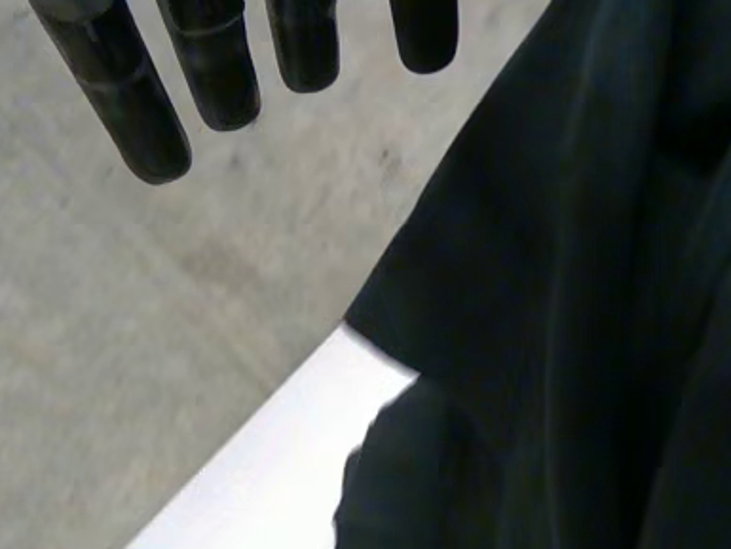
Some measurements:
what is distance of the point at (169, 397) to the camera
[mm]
about 559 millimetres
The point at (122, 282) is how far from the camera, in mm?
about 557 millimetres
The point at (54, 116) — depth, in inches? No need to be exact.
about 22 inches
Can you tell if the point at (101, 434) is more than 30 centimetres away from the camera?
yes
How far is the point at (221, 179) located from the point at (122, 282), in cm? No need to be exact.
about 11 centimetres
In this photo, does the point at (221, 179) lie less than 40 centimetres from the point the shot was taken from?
no
